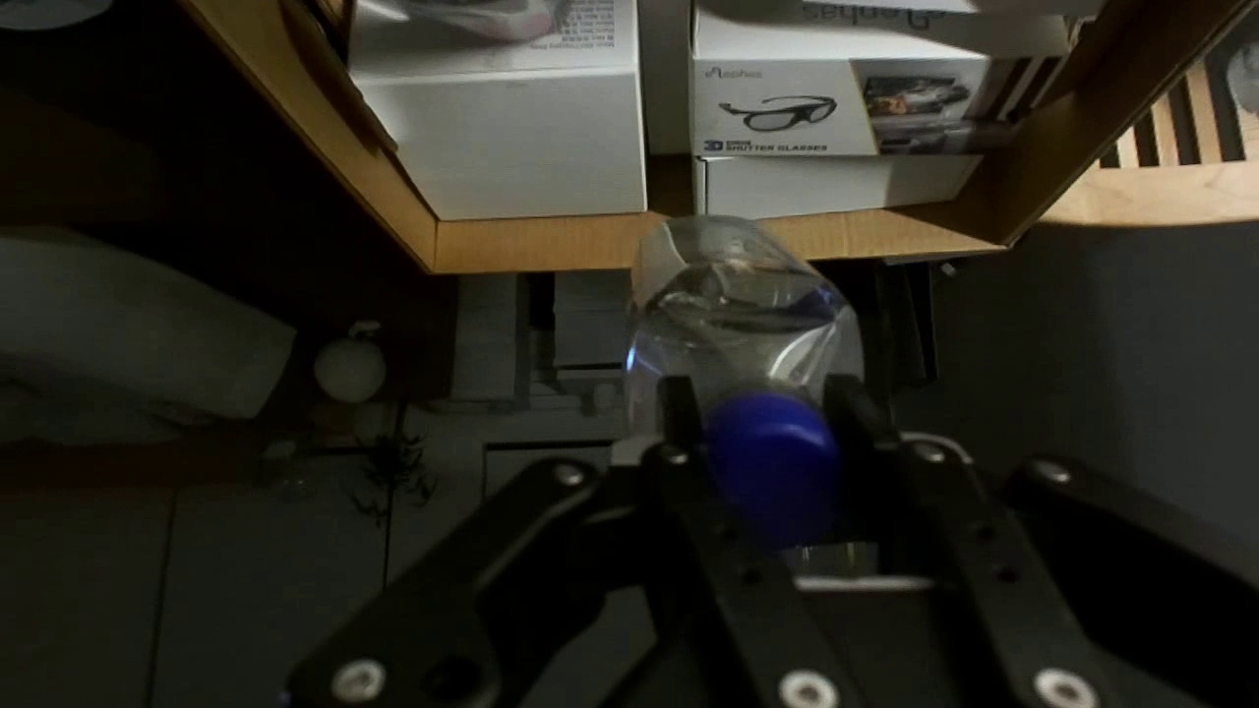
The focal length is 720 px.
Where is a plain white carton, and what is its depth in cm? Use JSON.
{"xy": [509, 116], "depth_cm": 38.1}
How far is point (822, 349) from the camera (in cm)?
16.4
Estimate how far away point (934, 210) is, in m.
0.481
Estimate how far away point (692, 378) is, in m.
0.163
